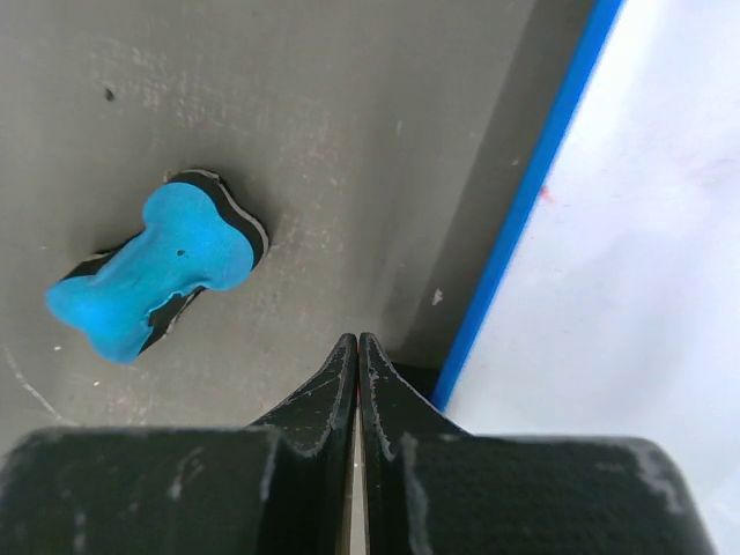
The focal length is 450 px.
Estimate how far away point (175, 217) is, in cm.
13.3
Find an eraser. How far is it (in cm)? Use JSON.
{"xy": [152, 272], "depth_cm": 14.0}
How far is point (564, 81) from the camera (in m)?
0.129
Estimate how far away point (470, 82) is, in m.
0.131
